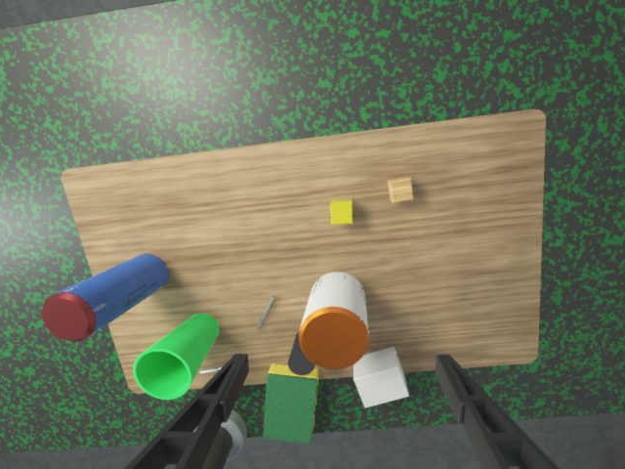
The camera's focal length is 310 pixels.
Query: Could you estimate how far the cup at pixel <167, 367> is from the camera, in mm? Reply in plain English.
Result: Maybe 410 mm.
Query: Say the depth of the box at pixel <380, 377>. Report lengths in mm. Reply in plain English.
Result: 398 mm from the camera.
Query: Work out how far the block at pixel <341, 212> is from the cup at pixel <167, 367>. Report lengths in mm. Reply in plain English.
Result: About 294 mm.
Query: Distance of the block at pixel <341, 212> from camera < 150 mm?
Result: Nope.
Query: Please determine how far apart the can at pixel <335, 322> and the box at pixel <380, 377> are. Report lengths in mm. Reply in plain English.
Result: Approximately 142 mm.
